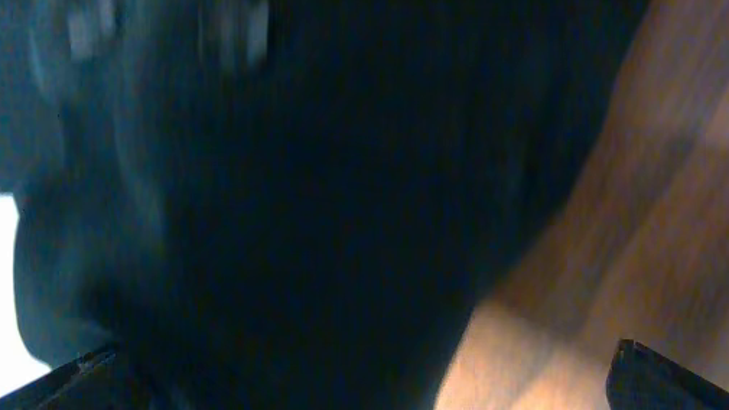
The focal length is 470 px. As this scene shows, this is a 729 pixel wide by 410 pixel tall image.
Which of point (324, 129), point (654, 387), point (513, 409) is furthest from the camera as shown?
point (513, 409)

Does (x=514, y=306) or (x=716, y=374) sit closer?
(x=716, y=374)

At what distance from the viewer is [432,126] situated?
108 mm

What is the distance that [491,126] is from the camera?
0.11 meters

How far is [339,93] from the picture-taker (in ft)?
0.35

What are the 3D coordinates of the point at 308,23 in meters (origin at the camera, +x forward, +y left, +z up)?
(0.104, 0.012, 0.040)

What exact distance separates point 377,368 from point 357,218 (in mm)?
38

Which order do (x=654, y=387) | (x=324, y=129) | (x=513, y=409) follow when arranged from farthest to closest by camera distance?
(x=513, y=409) → (x=324, y=129) → (x=654, y=387)

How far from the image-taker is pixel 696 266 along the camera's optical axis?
0.10 m

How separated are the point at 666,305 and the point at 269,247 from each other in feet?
0.29

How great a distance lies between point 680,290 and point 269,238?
0.09 metres

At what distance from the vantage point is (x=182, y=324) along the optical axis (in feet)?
0.36

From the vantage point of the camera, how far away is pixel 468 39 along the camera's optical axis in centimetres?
10.5

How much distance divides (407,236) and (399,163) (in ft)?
0.06

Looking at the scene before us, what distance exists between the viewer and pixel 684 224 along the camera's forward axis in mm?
95

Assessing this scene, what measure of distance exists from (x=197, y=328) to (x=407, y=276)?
51 mm

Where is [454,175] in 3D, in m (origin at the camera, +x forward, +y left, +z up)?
(0.111, -0.021, 0.007)

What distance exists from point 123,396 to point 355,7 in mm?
92

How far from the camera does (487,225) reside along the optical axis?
4.47 inches

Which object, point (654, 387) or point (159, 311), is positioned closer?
point (654, 387)

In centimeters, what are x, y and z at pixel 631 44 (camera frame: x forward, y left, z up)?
(9.5, -5.5, 3.3)

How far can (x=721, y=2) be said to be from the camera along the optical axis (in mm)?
84
